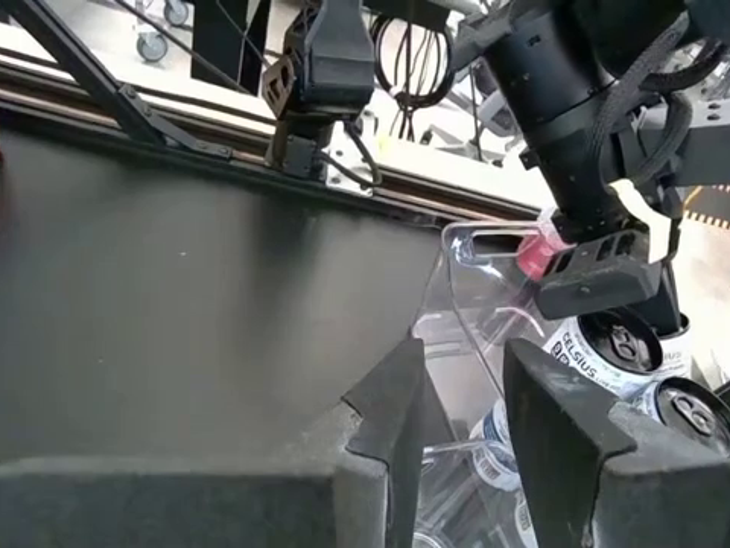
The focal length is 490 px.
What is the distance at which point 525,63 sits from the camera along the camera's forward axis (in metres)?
0.241

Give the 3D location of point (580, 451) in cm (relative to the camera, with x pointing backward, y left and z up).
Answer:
(-6.3, -2.9, -2.4)

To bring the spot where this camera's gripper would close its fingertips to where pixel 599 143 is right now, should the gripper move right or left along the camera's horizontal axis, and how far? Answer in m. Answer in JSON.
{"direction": "right", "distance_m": 0.099}

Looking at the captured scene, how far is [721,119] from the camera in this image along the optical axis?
0.744 feet

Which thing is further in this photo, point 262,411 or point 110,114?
point 110,114

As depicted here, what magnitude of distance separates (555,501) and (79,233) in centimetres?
44.0

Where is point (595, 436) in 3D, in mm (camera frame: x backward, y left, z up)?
(-61, -30, -21)

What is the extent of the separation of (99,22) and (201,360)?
257.1 centimetres

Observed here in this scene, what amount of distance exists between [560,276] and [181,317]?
0.286 meters

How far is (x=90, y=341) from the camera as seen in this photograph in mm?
359

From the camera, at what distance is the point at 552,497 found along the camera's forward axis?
0.073 meters

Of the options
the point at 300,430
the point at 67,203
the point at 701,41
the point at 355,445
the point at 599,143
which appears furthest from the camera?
the point at 67,203

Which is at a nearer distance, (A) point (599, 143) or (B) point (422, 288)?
(A) point (599, 143)

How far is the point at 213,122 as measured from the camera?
55.1cm

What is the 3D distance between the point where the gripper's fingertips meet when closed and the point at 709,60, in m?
0.197

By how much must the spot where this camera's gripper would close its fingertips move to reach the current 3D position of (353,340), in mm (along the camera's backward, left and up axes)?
(-315, 31, -37)

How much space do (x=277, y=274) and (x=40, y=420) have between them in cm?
19.9

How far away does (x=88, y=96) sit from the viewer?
512 millimetres

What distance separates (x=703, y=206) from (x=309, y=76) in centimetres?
340.7

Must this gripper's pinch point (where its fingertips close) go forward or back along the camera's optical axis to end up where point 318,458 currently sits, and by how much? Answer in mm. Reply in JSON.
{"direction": "back", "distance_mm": 49}

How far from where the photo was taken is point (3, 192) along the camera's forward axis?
430mm

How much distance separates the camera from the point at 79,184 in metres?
0.459

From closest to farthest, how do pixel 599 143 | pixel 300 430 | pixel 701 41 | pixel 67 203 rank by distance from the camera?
pixel 701 41
pixel 599 143
pixel 300 430
pixel 67 203

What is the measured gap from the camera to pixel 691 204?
294.8 cm

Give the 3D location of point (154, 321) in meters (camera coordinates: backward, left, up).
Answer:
(-0.383, 0.155, -0.036)

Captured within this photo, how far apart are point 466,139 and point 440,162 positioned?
169.6 cm
